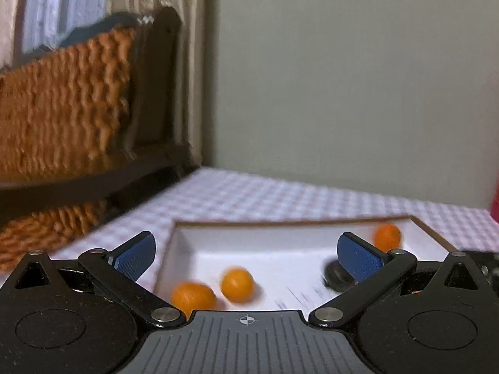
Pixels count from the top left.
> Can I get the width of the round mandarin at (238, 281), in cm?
3.2cm
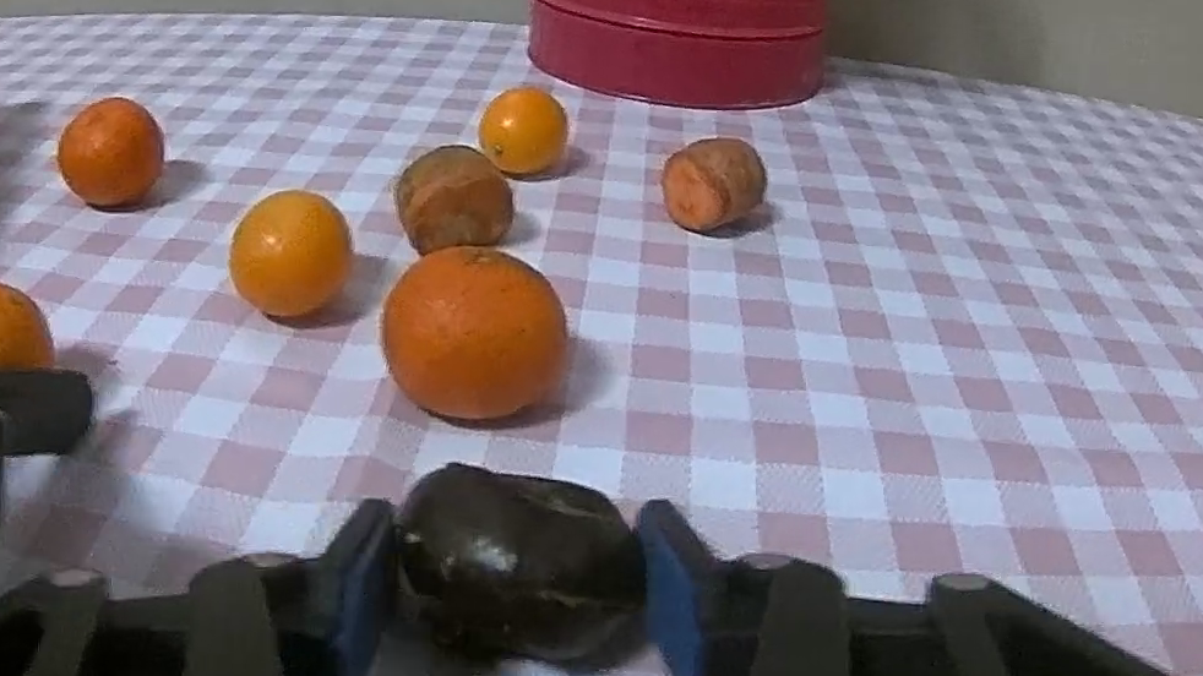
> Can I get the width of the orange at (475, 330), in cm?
4.1cm
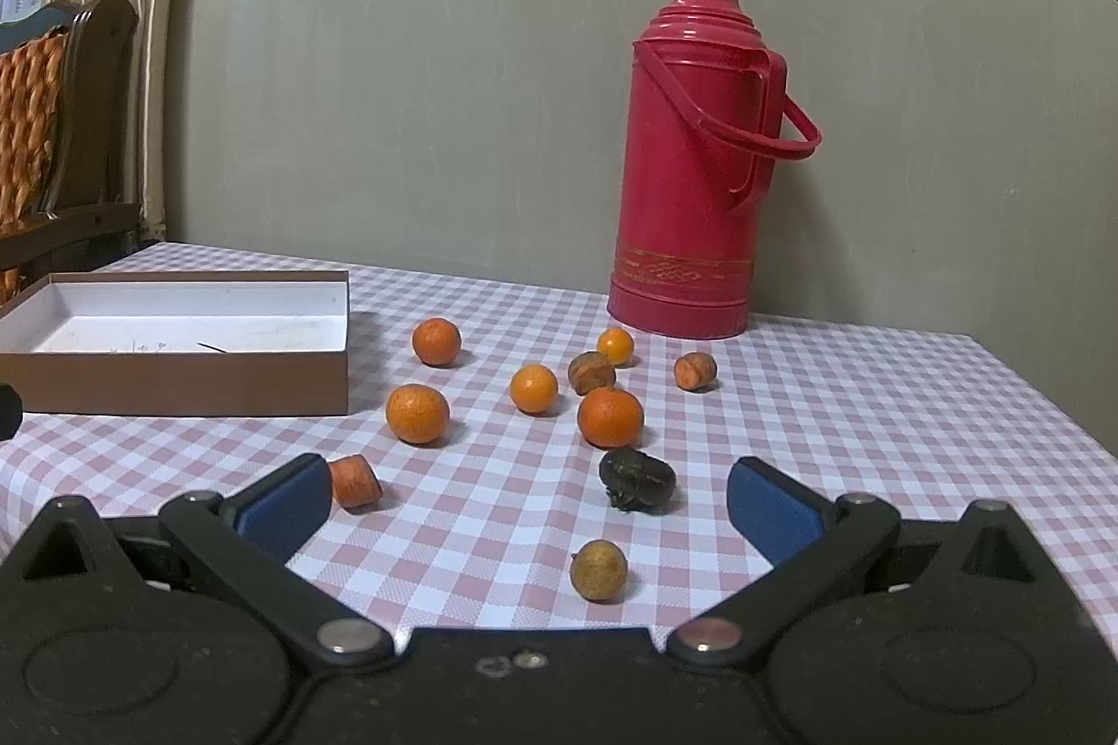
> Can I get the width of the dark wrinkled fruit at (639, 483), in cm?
3.9cm
